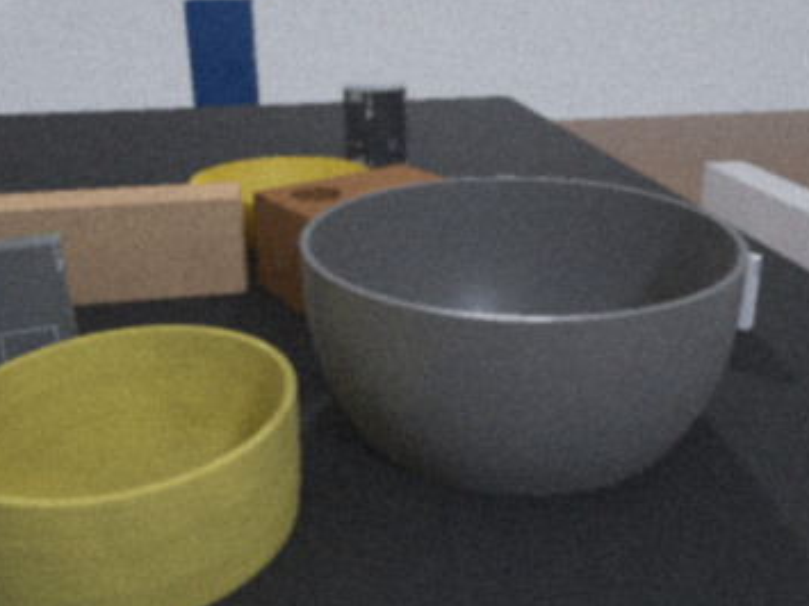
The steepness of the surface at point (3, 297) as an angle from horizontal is 90 deg.
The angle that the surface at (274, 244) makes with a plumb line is 0 deg.
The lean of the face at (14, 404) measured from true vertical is 1 deg.
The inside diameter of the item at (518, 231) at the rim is 22.5 centimeters.
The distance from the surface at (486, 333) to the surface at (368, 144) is 52.6 centimeters.
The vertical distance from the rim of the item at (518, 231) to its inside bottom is 9.5 centimeters.
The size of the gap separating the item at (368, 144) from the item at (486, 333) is 29.8 centimeters.
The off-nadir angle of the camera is 67 deg.
